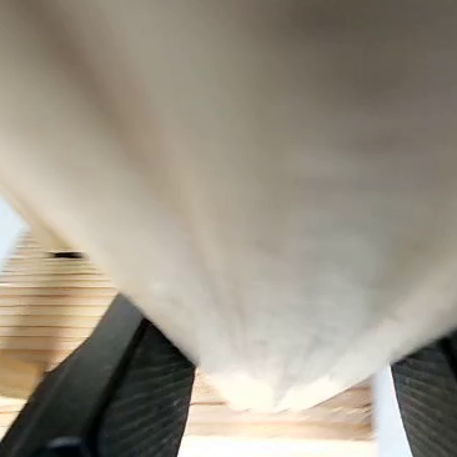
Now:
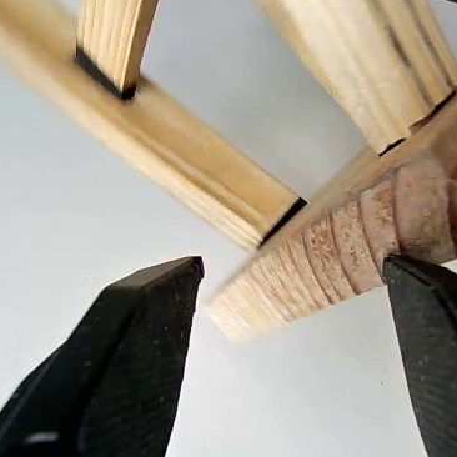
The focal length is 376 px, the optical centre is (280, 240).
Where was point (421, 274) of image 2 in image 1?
on the gripper
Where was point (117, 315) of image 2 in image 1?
on the gripper
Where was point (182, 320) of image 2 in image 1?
on the gripper
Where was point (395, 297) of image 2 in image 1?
on the gripper
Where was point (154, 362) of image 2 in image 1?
on the gripper
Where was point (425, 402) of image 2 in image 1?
on the gripper
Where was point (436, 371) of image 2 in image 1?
on the gripper
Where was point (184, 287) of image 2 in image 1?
on the gripper
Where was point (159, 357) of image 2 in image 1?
on the gripper
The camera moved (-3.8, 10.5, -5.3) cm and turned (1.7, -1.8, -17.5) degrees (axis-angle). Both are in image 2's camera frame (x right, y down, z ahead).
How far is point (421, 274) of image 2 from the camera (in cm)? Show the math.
In image 1: it moves with the camera, so can't triangulate
Depth: about 7.9 cm
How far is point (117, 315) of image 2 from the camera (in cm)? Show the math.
In image 1: it moves with the camera, so can't triangulate
Depth: about 6.5 cm
